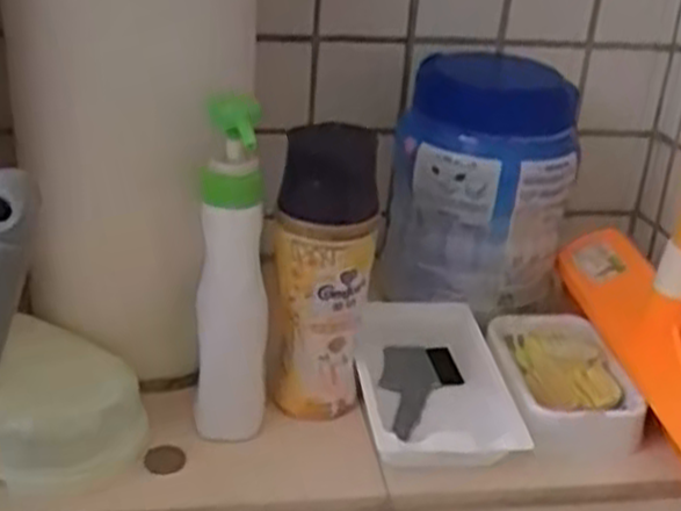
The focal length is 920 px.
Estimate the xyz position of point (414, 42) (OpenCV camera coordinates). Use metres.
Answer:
(0.061, -0.175, 0.760)

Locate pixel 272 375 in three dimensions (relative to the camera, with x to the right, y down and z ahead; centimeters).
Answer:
(-4.7, 8.2, 63.3)

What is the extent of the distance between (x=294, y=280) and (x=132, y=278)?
6.03 inches

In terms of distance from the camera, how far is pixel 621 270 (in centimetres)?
72.2

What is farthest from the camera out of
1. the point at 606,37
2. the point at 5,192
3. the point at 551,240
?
the point at 606,37

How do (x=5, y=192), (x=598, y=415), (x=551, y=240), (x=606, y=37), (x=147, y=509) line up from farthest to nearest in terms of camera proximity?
1. (x=606, y=37)
2. (x=551, y=240)
3. (x=598, y=415)
4. (x=147, y=509)
5. (x=5, y=192)

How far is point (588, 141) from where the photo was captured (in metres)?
0.836

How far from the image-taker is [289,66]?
76.1 centimetres

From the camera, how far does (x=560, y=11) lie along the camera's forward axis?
780mm

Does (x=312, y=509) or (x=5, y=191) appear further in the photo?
(x=312, y=509)

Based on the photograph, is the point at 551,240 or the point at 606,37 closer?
the point at 551,240

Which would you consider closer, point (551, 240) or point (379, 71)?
point (551, 240)

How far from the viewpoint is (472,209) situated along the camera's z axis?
2.206 feet

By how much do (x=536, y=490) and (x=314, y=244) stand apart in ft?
0.685

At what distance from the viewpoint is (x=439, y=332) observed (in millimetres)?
706

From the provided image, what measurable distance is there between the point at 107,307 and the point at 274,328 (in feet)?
0.543

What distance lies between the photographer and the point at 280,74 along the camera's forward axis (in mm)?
765

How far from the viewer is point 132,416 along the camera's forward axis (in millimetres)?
568

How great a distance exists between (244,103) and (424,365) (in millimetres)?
287

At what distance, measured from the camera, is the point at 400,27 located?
2.626 ft

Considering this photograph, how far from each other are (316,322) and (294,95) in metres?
0.281

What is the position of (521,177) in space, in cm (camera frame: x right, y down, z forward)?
(13.0, -5.6, 66.3)

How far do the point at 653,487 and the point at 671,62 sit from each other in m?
0.391
